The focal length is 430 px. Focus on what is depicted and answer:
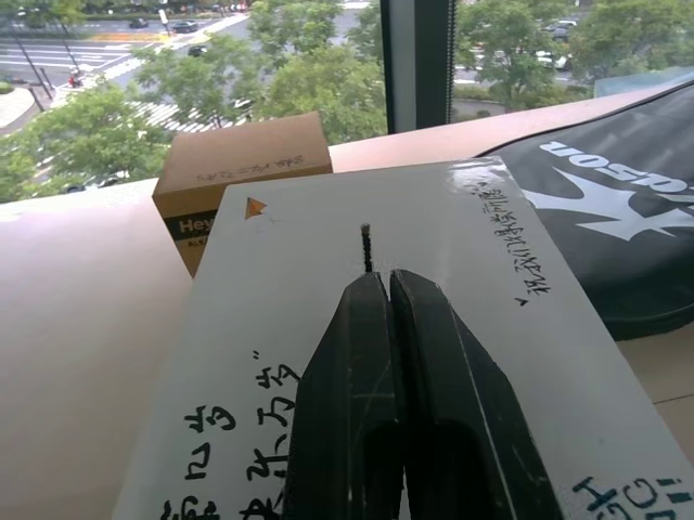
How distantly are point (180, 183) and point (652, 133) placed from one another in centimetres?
41.0

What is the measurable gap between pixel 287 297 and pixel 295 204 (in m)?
0.051

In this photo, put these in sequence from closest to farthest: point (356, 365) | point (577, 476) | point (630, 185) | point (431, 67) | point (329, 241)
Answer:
1. point (356, 365)
2. point (577, 476)
3. point (329, 241)
4. point (630, 185)
5. point (431, 67)

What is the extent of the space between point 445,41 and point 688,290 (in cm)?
59.9

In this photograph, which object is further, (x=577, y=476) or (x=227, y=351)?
(x=227, y=351)

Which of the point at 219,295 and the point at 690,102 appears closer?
the point at 219,295

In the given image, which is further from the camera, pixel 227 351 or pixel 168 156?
pixel 168 156

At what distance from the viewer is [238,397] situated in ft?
0.349

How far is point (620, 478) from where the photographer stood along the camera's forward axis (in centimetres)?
8.4

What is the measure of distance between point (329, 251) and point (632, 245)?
0.800 ft

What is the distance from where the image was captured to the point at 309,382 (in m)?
0.067

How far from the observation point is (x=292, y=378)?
0.358 ft

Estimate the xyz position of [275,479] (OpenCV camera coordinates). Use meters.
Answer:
(-0.015, 0.046, 0.089)

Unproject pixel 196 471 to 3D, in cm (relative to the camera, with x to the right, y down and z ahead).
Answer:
(-3.3, 4.7, 9.2)

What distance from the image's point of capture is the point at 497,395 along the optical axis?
0.203ft

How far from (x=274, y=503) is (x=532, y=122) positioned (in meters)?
0.464

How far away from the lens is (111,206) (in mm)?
451

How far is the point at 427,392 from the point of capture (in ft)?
0.200

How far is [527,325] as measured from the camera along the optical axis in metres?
0.116

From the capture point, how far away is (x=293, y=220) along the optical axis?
16.2cm

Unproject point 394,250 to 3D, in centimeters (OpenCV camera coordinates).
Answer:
(1.6, -0.3, 14.2)

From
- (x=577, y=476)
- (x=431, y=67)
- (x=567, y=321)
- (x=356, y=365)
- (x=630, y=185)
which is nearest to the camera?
(x=356, y=365)

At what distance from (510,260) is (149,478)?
115 millimetres
